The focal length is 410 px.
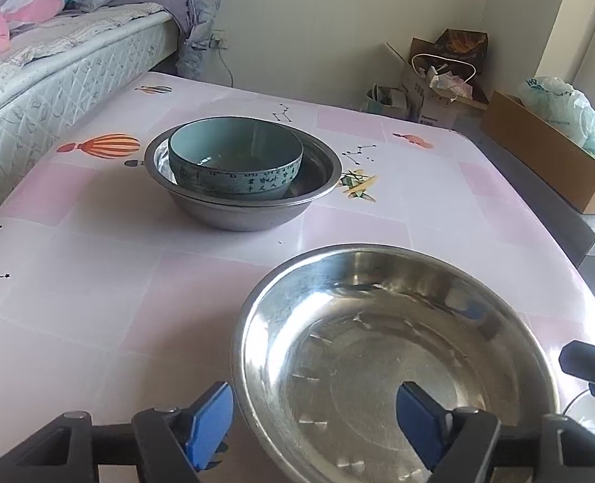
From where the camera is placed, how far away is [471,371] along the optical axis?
0.822 feet

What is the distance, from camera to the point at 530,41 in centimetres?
124.3

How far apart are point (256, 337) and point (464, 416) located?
14.3 centimetres

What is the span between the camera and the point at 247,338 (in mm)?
209

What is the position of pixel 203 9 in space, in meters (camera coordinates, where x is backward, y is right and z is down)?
(-1.403, -0.371, -0.921)

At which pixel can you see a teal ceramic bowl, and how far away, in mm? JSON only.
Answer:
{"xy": [234, 156], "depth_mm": 383}

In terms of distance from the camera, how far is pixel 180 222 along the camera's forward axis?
33.6 cm

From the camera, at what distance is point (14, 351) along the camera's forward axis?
20.8cm

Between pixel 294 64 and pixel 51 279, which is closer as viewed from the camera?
pixel 51 279

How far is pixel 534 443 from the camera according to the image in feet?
0.24

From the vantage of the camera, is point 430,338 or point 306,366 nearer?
point 306,366

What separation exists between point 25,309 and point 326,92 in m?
1.86

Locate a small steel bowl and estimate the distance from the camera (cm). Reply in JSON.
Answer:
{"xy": [244, 199], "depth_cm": 31.5}

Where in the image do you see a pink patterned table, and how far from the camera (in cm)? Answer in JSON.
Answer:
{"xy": [79, 270], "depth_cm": 27.3}

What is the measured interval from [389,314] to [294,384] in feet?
0.29

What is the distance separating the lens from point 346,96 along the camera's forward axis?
1.91 metres

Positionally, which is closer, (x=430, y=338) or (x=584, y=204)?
(x=430, y=338)

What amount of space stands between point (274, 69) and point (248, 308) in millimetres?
1830

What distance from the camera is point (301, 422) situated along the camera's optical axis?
20.7 cm

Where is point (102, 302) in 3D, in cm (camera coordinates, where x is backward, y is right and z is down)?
(-25.4, -13.2, 3.8)

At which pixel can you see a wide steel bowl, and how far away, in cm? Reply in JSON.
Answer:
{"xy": [387, 370], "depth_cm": 24.5}
